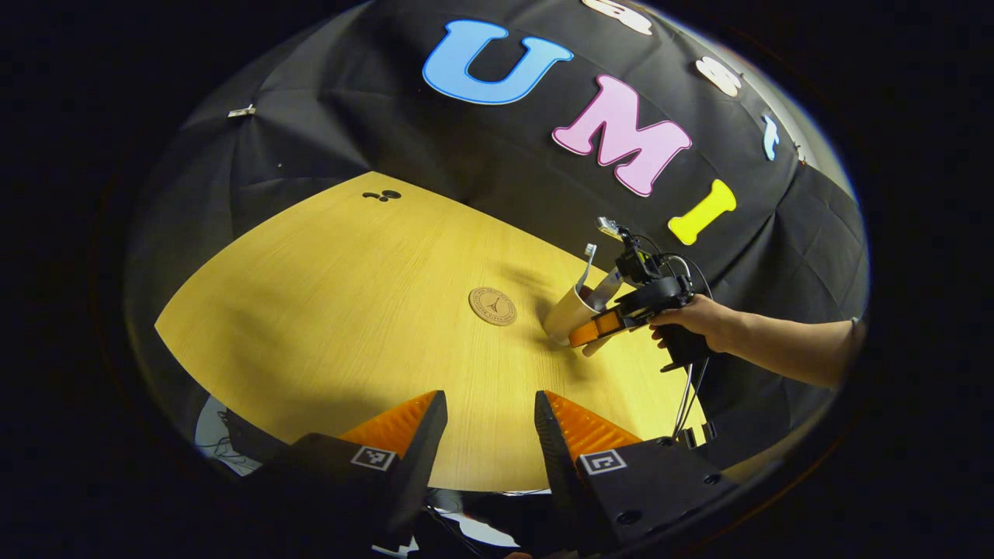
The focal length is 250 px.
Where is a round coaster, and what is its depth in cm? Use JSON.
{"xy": [491, 305], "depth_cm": 42.5}
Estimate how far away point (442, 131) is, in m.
0.52
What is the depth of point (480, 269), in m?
0.50
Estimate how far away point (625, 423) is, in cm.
32.5
